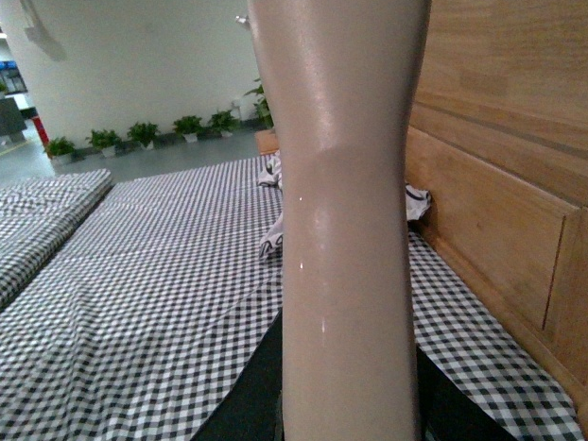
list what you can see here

long beige object, checked cloth, wooden panel, potted plants, pale wall, dark gripper parts

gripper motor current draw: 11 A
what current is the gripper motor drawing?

The gripper motor is drawing 11 A.

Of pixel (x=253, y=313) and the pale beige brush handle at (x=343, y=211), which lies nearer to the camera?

The pale beige brush handle at (x=343, y=211) is closest.

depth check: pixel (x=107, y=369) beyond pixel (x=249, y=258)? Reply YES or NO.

NO

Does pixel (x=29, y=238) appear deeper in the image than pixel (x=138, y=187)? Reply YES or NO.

NO

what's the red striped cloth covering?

The cloth isn't red striped, it's black and white checked, and it covers the broad flat surface.

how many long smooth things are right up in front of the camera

just one

